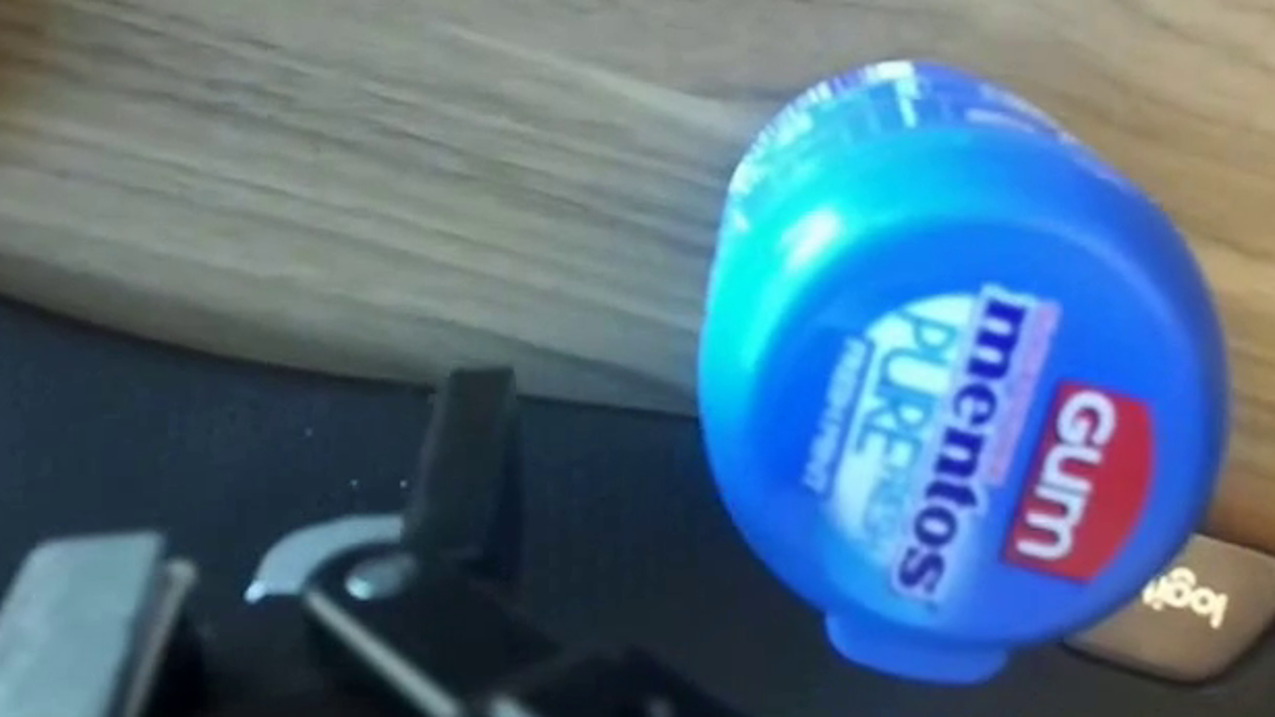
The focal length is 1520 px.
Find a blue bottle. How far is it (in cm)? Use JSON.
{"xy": [965, 351], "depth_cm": 14.9}
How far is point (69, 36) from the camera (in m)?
0.252
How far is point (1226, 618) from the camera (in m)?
0.229
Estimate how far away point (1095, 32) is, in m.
0.239
